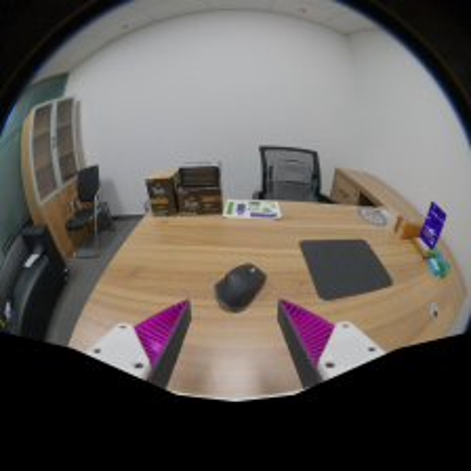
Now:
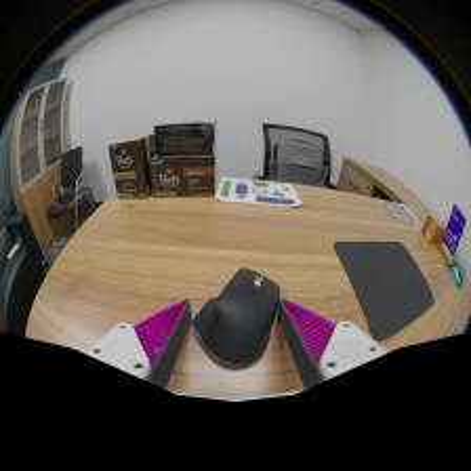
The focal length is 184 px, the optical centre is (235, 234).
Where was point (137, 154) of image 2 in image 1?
[168, 187]
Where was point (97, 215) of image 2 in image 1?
[140, 228]
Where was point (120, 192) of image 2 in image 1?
[156, 212]
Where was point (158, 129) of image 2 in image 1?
[182, 170]
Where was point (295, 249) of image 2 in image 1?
[272, 246]
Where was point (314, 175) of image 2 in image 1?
[304, 189]
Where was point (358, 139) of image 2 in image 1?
[351, 148]
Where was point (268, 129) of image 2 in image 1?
[264, 151]
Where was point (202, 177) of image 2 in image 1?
[214, 202]
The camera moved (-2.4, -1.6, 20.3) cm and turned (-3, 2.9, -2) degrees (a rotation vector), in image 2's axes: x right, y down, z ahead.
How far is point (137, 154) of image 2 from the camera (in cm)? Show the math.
Match in image 1: (168, 187)
Lens distortion: too large to triangulate
Depth ≈ 33.0 cm
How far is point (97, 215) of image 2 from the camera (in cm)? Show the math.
Match in image 1: (140, 228)
Lens distortion: too large to triangulate
Depth ≈ 33.7 cm
